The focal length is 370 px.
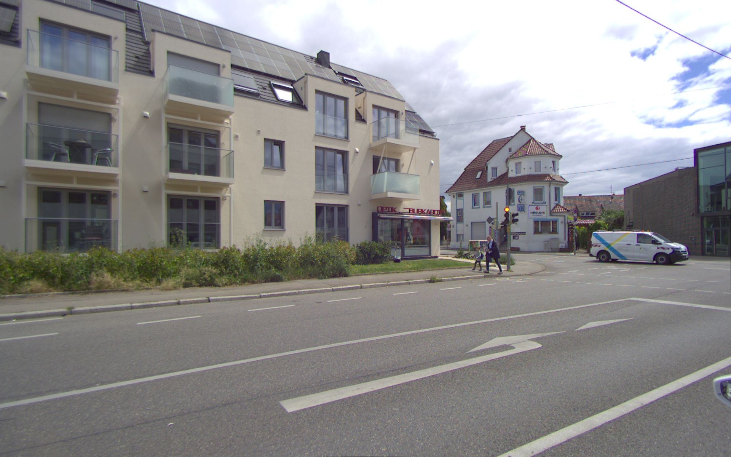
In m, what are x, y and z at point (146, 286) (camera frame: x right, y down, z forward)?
(-6.06, 1.45, 10.22)

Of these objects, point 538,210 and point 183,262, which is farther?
point 538,210

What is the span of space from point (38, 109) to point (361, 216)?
13651 millimetres

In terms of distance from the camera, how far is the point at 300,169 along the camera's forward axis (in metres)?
18.3

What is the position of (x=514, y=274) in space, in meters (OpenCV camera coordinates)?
(6.24, 1.78, 15.95)

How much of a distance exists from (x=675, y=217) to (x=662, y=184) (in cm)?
359

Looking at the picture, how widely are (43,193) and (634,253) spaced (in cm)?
3105

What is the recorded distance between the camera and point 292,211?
17988 millimetres

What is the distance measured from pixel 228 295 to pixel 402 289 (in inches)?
192

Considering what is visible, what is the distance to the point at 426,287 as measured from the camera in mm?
11665

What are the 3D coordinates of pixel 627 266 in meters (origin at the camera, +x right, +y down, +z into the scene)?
(13.66, 1.77, 19.77)

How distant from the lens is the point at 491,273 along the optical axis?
1645 cm

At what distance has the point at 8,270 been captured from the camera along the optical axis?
8935mm

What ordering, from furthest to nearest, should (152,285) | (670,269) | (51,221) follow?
(670,269) → (51,221) → (152,285)

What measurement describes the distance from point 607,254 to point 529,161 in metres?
19.0

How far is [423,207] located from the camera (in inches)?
915

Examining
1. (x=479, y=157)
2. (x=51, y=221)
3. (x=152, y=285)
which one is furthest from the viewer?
(x=479, y=157)

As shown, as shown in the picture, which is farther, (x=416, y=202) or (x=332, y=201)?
(x=416, y=202)

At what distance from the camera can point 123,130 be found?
1397 centimetres

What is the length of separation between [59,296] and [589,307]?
1194 cm

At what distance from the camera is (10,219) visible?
12099 mm

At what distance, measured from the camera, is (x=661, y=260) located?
22847mm

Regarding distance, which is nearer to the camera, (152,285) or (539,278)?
(152,285)
